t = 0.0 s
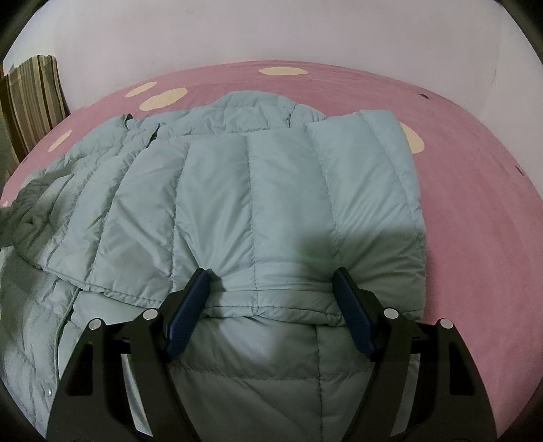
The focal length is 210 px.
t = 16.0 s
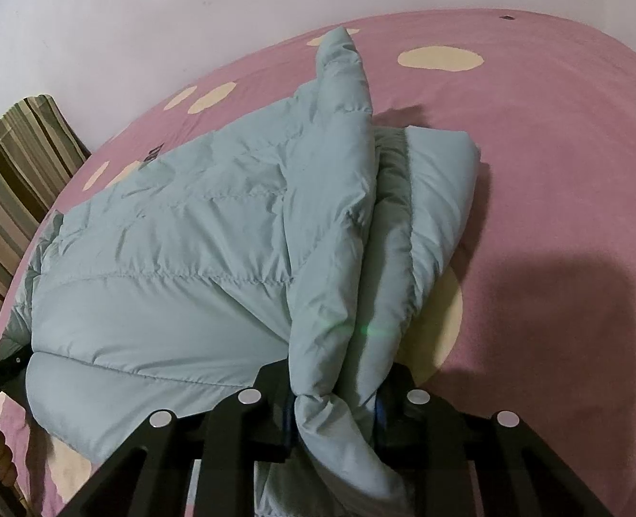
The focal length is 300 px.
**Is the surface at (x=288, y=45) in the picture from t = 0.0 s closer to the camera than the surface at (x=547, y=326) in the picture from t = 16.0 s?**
no

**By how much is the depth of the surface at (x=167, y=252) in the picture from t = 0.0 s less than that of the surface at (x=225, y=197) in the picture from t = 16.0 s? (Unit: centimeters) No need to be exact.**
6 cm

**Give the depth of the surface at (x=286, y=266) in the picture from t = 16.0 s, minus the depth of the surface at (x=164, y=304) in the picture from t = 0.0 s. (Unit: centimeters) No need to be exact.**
6 cm

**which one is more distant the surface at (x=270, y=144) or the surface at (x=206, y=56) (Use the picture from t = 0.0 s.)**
the surface at (x=206, y=56)

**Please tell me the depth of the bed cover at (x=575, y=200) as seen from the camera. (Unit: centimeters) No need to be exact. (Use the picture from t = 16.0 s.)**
12 cm

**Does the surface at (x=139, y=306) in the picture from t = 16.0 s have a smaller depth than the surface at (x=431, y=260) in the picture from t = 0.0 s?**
no

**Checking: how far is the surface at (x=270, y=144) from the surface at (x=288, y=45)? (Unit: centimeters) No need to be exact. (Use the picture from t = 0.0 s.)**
54 cm

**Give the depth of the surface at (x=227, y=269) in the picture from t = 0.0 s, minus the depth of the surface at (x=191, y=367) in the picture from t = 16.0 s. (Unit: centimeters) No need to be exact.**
-3 cm

